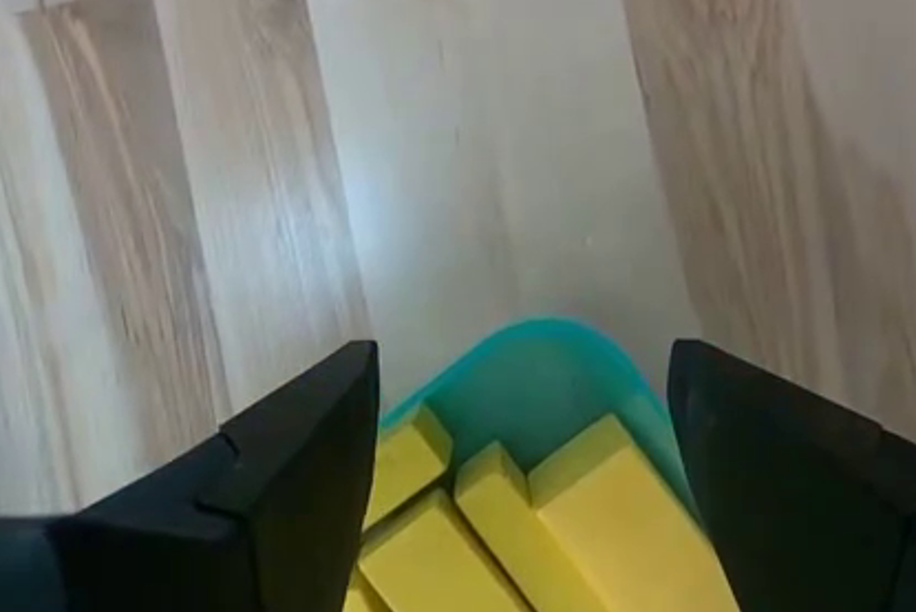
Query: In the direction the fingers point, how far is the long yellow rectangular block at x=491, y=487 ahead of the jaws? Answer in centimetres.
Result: About 4.9 centimetres
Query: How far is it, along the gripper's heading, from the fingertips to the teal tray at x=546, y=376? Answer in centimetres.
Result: About 8.1 centimetres
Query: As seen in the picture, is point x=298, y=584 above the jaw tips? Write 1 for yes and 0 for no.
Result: 0
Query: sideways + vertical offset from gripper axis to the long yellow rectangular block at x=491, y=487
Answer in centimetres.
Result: Left 0.3 centimetres / down 6.0 centimetres
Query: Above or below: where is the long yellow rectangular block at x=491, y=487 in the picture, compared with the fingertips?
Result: Below
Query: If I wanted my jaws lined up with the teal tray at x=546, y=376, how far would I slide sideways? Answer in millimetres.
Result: Right 14 millimetres
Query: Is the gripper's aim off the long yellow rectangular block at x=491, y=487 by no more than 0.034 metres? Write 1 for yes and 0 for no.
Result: 0
